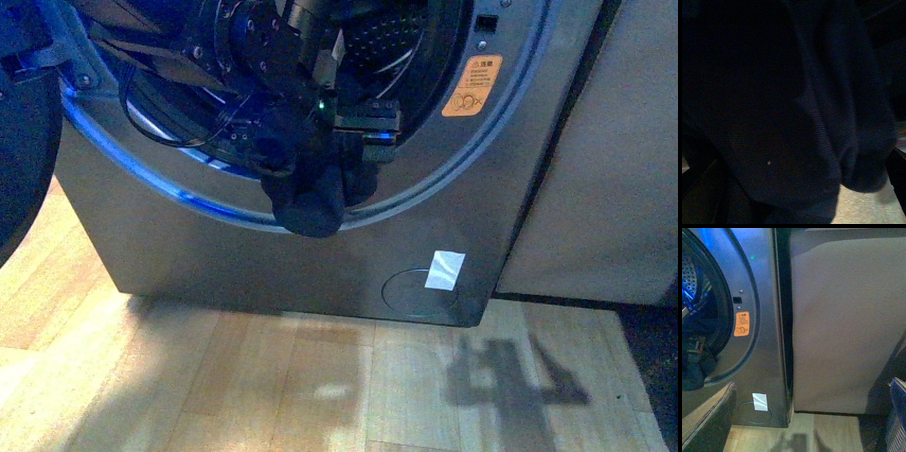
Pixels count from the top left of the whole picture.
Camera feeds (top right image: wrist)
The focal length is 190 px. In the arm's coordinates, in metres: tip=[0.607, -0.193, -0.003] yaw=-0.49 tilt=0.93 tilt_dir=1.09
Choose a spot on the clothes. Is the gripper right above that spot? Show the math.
Clothes: pixel (793, 121)
Where the gripper would land: (807, 148)
Gap right in the image ≈ -0.009 m
Gap up in the image ≈ 0.006 m
Image right, in the arm's axes = (cos(yaw), sin(yaw)) = (cos(-0.49), sin(-0.49)) = (0.882, -0.471)
Image up, in the arm's axes = (-sin(yaw), cos(yaw)) = (0.471, 0.882)
Move = gap right * image right + gap up * image up = -0.009 * (0.882, -0.471) + 0.006 * (0.471, 0.882) = (-0.005, 0.010) m
Goal = tip + move = (0.607, -0.193) + (-0.005, 0.010) = (0.602, -0.183) m
Length of the move = sqrt((-0.005)^2 + 0.010^2) = 0.011 m
Lined up (within 0.02 m)? 0.011 < 0.02, so yes
